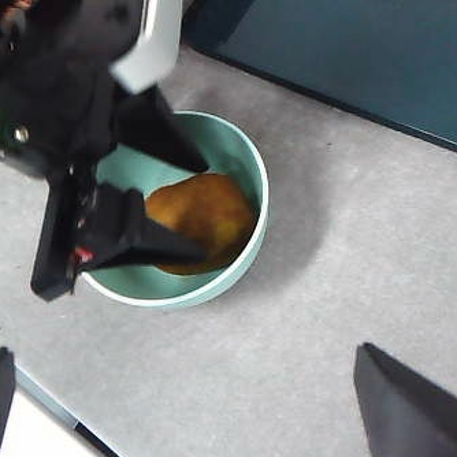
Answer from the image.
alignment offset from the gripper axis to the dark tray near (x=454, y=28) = 16.9cm right and 4.2cm up
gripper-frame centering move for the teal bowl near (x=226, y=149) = 2.4cm right and 2.2cm down
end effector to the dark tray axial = 30.1cm
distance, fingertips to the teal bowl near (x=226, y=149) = 25.1cm
